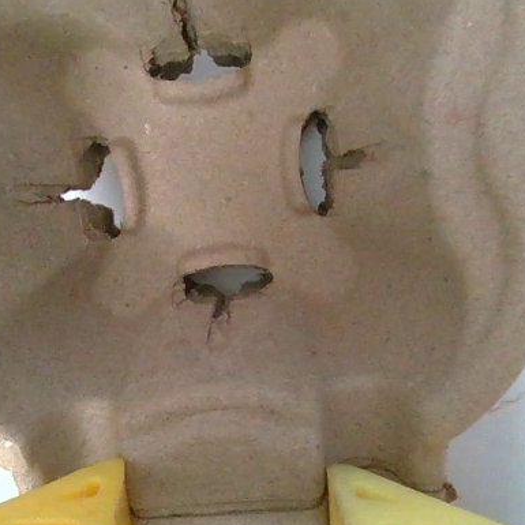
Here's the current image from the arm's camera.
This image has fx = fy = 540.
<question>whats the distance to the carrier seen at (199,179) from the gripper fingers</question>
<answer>Approx. 6.5 centimeters.</answer>
